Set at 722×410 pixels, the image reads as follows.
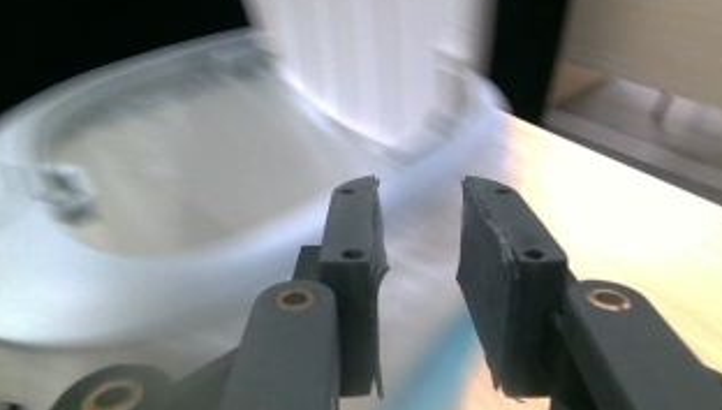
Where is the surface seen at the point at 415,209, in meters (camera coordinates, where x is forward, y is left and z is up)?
(0.158, -0.017, -0.001)

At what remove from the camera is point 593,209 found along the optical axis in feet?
1.705

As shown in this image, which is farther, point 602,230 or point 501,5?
point 501,5

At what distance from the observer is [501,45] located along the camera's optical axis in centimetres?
155.9

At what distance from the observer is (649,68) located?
5.277 feet

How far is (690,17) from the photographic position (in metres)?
1.439

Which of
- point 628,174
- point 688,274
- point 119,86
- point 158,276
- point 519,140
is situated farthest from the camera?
point 519,140

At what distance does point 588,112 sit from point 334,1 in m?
2.042

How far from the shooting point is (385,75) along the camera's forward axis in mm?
218

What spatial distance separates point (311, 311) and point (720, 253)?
510 millimetres

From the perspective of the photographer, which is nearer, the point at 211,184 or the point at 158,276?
the point at 158,276

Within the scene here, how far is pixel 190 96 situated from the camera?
0.283 metres

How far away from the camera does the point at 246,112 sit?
29.0 centimetres

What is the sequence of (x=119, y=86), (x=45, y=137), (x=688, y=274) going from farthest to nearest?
(x=688, y=274) → (x=119, y=86) → (x=45, y=137)

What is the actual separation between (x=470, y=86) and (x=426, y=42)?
0.025 meters

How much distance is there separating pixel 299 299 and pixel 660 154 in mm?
1967

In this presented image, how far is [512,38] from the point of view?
1.519 metres

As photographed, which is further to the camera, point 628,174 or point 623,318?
point 628,174

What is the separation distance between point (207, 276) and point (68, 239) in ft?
0.168

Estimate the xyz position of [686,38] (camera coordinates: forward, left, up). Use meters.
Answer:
(1.471, -0.989, 0.507)

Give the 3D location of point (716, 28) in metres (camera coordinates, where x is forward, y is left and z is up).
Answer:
(1.396, -1.029, 0.510)

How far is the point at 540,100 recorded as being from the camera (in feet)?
5.215

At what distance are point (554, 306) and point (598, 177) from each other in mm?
544
